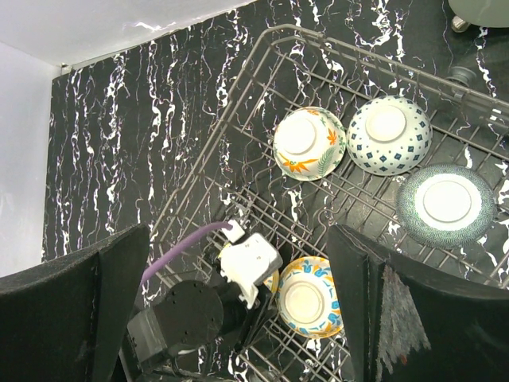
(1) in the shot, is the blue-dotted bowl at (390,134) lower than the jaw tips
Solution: No.
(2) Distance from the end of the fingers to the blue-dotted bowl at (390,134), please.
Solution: Distance is 32.8cm.
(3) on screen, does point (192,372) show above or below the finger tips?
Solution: Point (192,372) appears below the finger tips in the image.
